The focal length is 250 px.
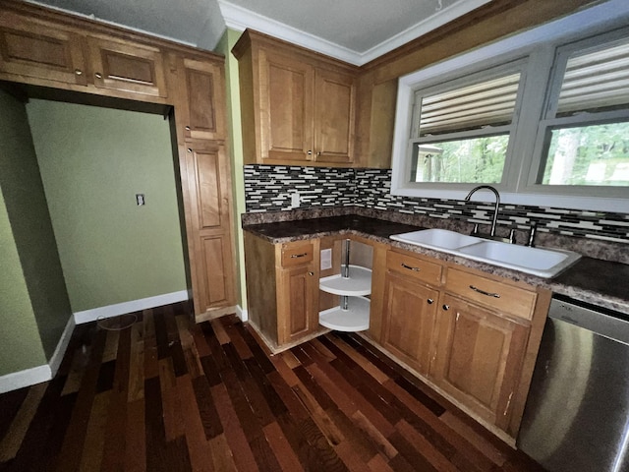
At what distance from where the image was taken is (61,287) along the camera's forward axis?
1.99 metres

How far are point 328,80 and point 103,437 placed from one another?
2.71 meters

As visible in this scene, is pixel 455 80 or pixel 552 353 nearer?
pixel 552 353

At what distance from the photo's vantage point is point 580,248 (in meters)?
1.32

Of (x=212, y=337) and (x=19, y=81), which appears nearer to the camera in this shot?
(x=19, y=81)

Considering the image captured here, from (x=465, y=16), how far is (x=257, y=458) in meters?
2.68

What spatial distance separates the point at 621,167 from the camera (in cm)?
125

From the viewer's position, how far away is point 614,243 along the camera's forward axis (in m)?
1.23

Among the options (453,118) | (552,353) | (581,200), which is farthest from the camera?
(453,118)

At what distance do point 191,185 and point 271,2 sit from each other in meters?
1.37

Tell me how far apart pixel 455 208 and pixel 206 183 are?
1.97 m

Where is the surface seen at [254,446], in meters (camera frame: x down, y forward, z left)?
(1.05, 1.22, 0.30)

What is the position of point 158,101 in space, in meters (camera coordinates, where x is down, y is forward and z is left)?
(-0.96, 1.75, 1.11)

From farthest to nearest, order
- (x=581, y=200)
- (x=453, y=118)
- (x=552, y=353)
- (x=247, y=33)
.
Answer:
(x=453, y=118) → (x=247, y=33) → (x=581, y=200) → (x=552, y=353)

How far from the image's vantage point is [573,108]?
4.48 feet

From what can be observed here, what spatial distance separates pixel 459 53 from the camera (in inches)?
61.3

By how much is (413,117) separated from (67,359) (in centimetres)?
329

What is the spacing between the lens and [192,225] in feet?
6.63

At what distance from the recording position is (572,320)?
3.12ft

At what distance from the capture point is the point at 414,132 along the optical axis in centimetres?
212

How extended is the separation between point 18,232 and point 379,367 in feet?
7.91

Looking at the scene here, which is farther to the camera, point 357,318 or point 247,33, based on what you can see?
point 357,318

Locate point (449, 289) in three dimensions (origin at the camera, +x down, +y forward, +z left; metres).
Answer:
(0.29, 1.35, -0.74)
